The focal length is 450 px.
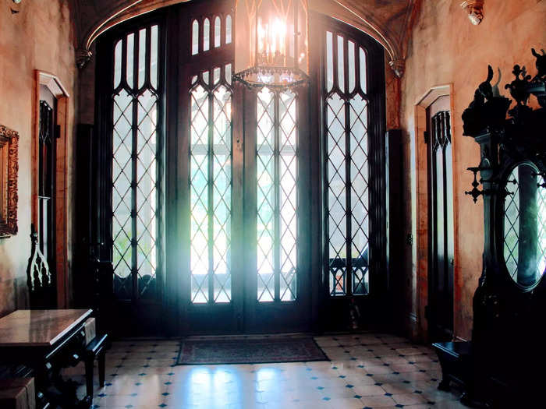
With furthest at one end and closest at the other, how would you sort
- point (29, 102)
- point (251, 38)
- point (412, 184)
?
point (412, 184)
point (29, 102)
point (251, 38)

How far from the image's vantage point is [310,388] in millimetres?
4098

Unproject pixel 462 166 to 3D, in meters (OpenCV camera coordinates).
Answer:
(1.95, -0.39, 4.65)

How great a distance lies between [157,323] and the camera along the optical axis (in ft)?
19.4

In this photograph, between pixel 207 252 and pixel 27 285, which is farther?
pixel 207 252

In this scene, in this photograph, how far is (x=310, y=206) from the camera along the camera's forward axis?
20.2 ft

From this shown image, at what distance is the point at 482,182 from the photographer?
378 cm

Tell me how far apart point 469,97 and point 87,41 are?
14.7ft

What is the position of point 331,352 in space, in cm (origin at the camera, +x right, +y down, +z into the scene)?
(67, 172, 522)

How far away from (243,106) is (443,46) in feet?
8.54

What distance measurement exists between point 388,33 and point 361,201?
2.27 metres

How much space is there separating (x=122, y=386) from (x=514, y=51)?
4.55m

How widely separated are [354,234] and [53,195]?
12.6ft

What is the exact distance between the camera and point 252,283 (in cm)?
607

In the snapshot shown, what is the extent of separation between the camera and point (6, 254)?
373cm

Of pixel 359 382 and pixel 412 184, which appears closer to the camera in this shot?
pixel 359 382

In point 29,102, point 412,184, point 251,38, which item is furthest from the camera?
point 412,184

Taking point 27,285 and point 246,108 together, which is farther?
point 246,108

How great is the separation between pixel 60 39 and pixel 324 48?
336 centimetres

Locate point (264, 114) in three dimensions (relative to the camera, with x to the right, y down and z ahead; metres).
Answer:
(-0.12, -1.24, 6.25)

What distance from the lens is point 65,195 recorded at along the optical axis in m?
5.23

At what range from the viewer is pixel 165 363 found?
484cm

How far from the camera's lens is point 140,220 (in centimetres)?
596
